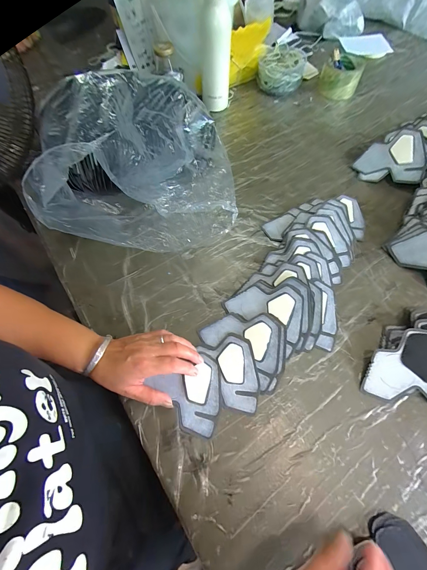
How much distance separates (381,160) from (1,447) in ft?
2.380

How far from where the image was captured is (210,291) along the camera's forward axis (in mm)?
439

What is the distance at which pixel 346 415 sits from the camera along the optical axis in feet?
1.143

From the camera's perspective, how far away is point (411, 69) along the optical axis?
72.6 cm

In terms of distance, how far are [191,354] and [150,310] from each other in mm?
113

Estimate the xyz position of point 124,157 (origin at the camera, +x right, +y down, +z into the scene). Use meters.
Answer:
(-0.120, -0.171, 0.344)

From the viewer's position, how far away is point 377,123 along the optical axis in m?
0.631

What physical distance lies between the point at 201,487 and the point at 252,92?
907mm

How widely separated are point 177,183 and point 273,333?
1.080 feet

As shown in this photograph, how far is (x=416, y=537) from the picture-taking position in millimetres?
288

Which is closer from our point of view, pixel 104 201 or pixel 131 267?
pixel 131 267

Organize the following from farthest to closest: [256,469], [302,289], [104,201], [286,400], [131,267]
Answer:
[104,201] > [131,267] > [302,289] > [286,400] > [256,469]

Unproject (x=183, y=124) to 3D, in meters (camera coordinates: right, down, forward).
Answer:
(-0.059, -0.315, 0.500)

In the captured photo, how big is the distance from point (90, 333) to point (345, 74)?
0.846m

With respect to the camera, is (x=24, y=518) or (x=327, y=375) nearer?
(x=24, y=518)

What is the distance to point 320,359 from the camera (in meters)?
0.384

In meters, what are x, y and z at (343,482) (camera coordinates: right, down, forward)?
(0.161, 0.245, 0.316)

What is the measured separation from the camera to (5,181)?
534mm

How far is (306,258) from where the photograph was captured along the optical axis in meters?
0.430

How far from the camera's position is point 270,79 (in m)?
0.689

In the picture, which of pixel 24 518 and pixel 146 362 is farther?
pixel 146 362

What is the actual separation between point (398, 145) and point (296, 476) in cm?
62.8

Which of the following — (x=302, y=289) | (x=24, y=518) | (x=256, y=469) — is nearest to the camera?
(x=24, y=518)
